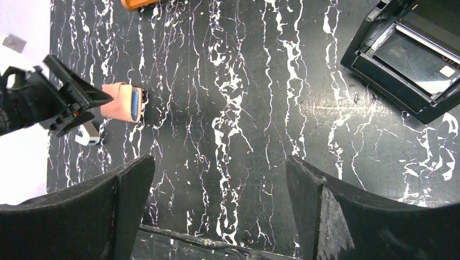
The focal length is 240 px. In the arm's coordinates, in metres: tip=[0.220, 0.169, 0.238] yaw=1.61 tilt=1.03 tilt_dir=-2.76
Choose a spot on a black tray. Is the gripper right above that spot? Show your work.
Black tray: pixel (357, 51)
Where the gripper would land: (299, 153)
Error right in the picture ≈ 0.083 m
Error up in the picture ≈ 0.120 m
Picture right, in the arm's axes = (cos(yaw), sin(yaw)) = (cos(1.61), sin(1.61)) = (-0.039, 0.999)
Picture up, in the arm's axes = (-sin(yaw), cos(yaw)) = (-0.999, -0.039)
Move = error right × picture right + error up × picture up = 0.083 × (-0.039, 0.999) + 0.120 × (-0.999, -0.039) = (-0.123, 0.078) m
Goal = tip + move = (0.220, 0.169) + (-0.123, 0.078) = (0.097, 0.247) m
Distance to move = √((-0.123)² + 0.078²) = 0.146 m
Lined up (within 0.02 m)? 0.146 ≥ 0.02, so no
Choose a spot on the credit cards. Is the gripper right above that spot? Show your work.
Credit cards: pixel (420, 62)
Where the gripper would land: (299, 153)
Error right in the picture ≈ 0.146 m
Error up in the picture ≈ 0.105 m
Picture right, in the arm's axes = (cos(yaw), sin(yaw)) = (cos(1.61), sin(1.61)) = (-0.039, 0.999)
Picture up, in the arm's axes = (-sin(yaw), cos(yaw)) = (-0.999, -0.039)
Move = error right × picture right + error up × picture up = 0.146 × (-0.039, 0.999) + 0.105 × (-0.999, -0.039) = (-0.111, 0.142) m
Goal = tip + move = (0.220, 0.169) + (-0.111, 0.142) = (0.109, 0.311) m
Distance to move = √((-0.111)² + 0.142²) = 0.180 m
Lined up (within 0.02 m)? 0.180 ≥ 0.02, so no
